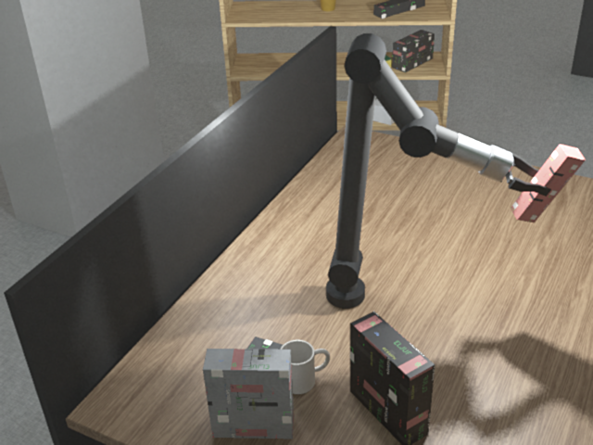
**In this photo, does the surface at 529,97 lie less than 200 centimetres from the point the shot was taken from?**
no

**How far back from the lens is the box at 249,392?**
The depth is 148 centimetres.

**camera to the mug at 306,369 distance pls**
Looks like 161 centimetres.

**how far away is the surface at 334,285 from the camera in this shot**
Close to 182 centimetres.

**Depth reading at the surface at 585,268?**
It's about 194 centimetres away.

